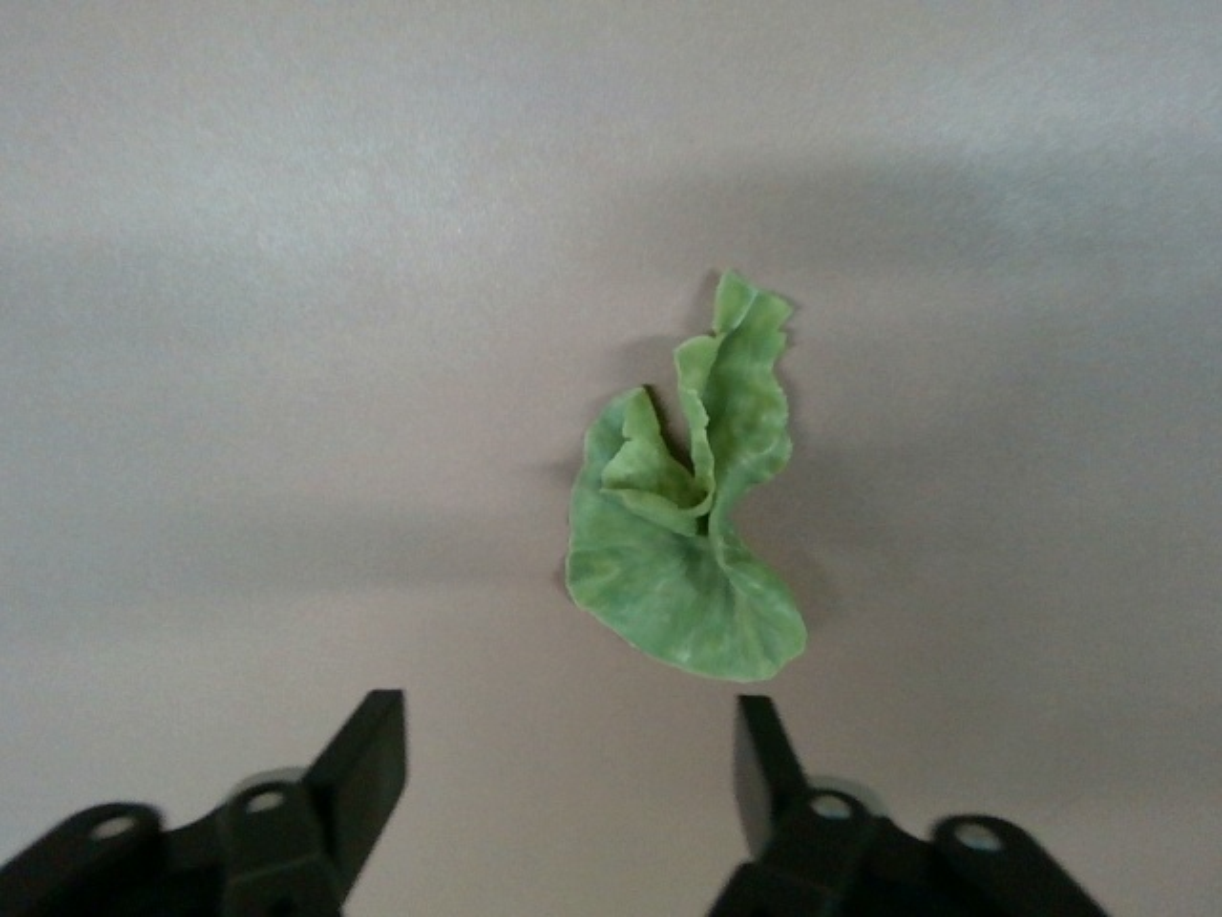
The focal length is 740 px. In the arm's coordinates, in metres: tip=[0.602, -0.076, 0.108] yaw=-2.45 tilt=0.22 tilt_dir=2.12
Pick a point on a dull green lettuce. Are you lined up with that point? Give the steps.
Dull green lettuce: at (659, 564)
Spot straight below the gripper: (597, 543)
Offset right in the picture ≈ 0.023 m
Offset up in the picture ≈ -0.007 m
Picture right, in the arm's axes = (cos(yaw), sin(yaw)) = (cos(-2.45), sin(-2.45)) = (-0.770, -0.638)
Picture up, in the arm's axes = (-sin(yaw), cos(yaw)) = (0.638, -0.770)
Move = offset right × picture right + offset up × picture up = 0.023 × (-0.770, -0.638) + (-0.007) × (0.638, -0.770) = (-0.022, -0.009) m
Target = tip + move = (0.602, -0.076) + (-0.022, -0.009) = (0.580, -0.085) m
Length of the move = √((-0.022)² + (-0.009)²) = 0.024 m
Lined up (within 0.02 m)? 0.024 ≥ 0.02, so no
